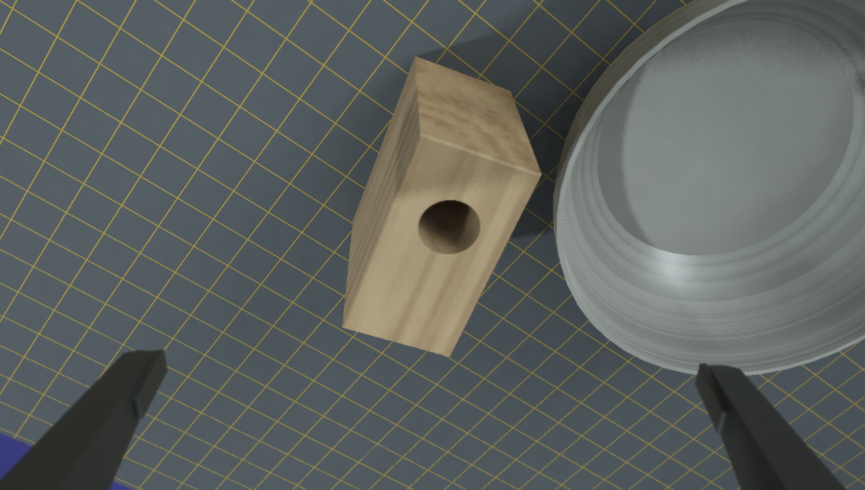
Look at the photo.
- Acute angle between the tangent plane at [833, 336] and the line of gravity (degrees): 4 deg
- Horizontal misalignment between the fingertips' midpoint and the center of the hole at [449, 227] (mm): 7 mm
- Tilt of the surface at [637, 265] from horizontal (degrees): 50 deg
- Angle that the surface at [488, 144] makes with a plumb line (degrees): 0 deg
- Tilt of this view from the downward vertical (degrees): 31 deg
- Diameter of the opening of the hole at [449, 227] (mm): 16 mm
